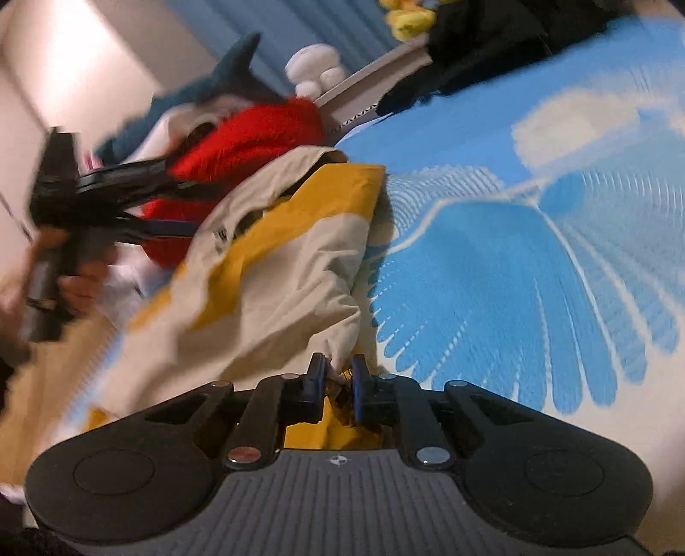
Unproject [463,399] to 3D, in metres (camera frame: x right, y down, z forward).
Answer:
(0.033, 0.030, 0.079)

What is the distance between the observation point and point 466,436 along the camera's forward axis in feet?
0.221

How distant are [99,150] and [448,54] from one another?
1.180 metres

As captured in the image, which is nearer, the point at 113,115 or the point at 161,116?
the point at 161,116

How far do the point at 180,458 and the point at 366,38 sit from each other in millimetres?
1797

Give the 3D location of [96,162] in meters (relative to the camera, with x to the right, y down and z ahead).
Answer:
(-0.909, -0.475, 0.854)

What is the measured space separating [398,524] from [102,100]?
1.792 m

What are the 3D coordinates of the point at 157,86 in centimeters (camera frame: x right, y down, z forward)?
(-78.8, -87.1, 98.9)

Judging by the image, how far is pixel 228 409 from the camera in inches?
3.16

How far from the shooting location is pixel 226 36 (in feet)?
4.403

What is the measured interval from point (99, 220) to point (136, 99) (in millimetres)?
1339

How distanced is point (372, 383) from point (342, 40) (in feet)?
5.872

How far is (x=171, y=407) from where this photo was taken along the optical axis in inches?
2.91

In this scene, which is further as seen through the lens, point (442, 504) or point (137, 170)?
point (137, 170)

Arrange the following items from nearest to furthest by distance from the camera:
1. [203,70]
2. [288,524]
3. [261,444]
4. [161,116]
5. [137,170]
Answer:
1. [288,524]
2. [261,444]
3. [137,170]
4. [161,116]
5. [203,70]

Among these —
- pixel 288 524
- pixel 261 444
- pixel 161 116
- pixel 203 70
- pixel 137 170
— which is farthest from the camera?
pixel 203 70

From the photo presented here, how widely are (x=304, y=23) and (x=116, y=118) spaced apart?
109.3cm

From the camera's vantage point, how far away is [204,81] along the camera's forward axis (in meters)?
0.703

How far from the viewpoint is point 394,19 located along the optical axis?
0.818 metres

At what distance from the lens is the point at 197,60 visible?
4.104 feet

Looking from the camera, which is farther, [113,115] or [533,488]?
[113,115]

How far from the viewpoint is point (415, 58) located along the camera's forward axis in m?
0.786

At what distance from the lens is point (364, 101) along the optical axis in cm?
93.0
